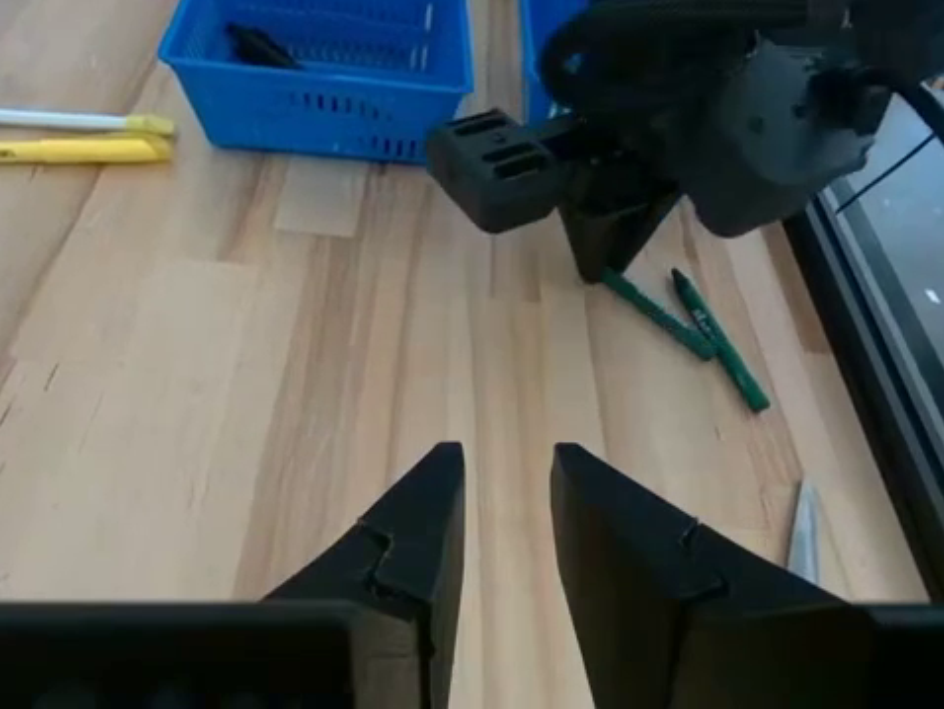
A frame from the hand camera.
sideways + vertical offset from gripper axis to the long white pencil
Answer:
Centering the claw on the long white pencil means moving it 8.7 inches left and 2.2 inches up.
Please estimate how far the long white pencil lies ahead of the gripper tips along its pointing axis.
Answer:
The long white pencil lies ahead of the gripper tips, along the gripper axis, by 10.5 inches.
